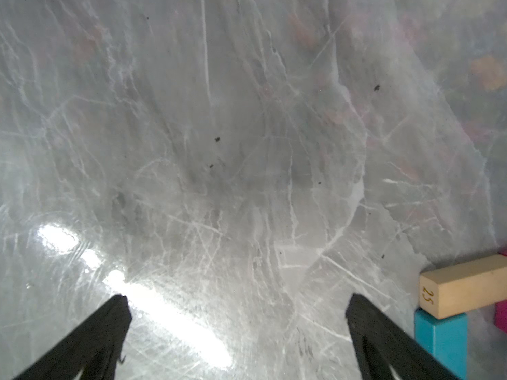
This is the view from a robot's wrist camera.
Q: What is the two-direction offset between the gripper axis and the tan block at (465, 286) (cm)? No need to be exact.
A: 15 cm right / 5 cm down.
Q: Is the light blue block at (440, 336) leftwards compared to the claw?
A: No.
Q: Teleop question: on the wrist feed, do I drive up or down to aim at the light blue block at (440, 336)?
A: Down.
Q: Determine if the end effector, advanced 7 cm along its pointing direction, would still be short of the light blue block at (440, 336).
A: No.
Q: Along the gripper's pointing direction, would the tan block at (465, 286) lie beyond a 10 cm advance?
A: No.
